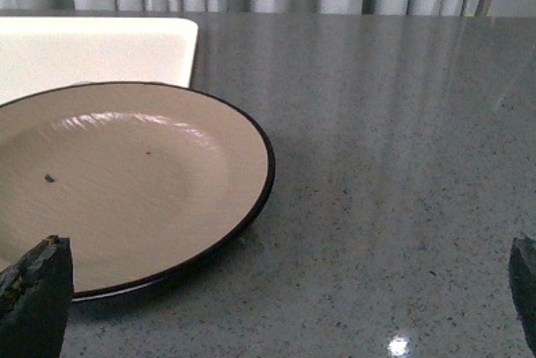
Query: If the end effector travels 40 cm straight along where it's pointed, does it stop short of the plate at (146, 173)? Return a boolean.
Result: false
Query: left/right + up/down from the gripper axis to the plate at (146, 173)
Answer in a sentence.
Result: Shift 7.0 cm to the left and 14.0 cm down.
